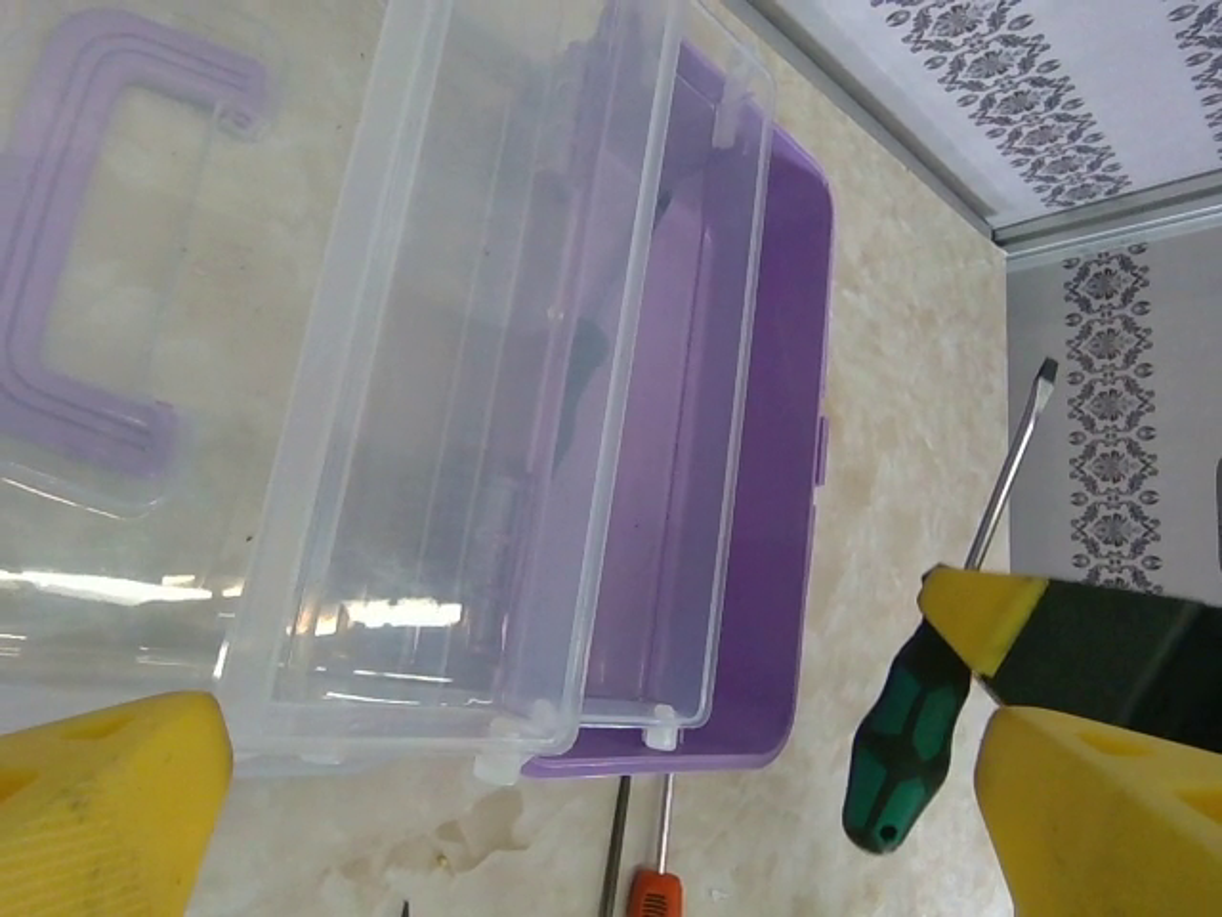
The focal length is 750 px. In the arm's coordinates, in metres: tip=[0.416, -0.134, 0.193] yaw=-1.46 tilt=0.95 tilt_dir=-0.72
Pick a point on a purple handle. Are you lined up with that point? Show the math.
Purple handle: at (104, 52)
Spot straight below the gripper: (170, 636)
Error right in the picture ~ -0.030 m
Error up in the picture ~ 0.166 m
Picture right, in the arm's axes = (cos(yaw), sin(yaw)) = (cos(-1.46), sin(-1.46)) = (0.111, -0.994)
Picture up, in the arm's axes = (-sin(yaw), cos(yaw)) = (0.994, 0.111)
Move = error right * picture right + error up * picture up = -0.030 * (0.111, -0.994) + 0.166 * (0.994, 0.111) = (0.162, 0.048) m
New position = tip + move = (0.416, -0.134) + (0.162, 0.048) = (0.578, -0.086) m
Length of the move = sqrt(0.162**2 + 0.048**2) = 0.169 m
Lined up (within 0.02 m)? 0.169 >= 0.02, so no
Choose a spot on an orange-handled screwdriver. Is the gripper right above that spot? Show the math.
Orange-handled screwdriver: at (655, 889)
Spot straight below the gripper: (170, 636)
Error right in the picture ~ 0.198 m
Error up in the picture ~ -0.121 m
Picture right, in the arm's axes = (cos(yaw), sin(yaw)) = (cos(-1.46), sin(-1.46)) = (0.111, -0.994)
Picture up, in the arm's axes = (-sin(yaw), cos(yaw)) = (0.994, 0.111)
Move = error right * picture right + error up * picture up = 0.198 * (0.111, -0.994) + (-0.121) * (0.994, 0.111) = (-0.098, -0.210) m
New position = tip + move = (0.416, -0.134) + (-0.098, -0.210) = (0.318, -0.344) m
Length of the move = sqrt((-0.098)**2 + (-0.210)**2) = 0.232 m
Lined up (within 0.02 m)? 0.232 >= 0.02, so no
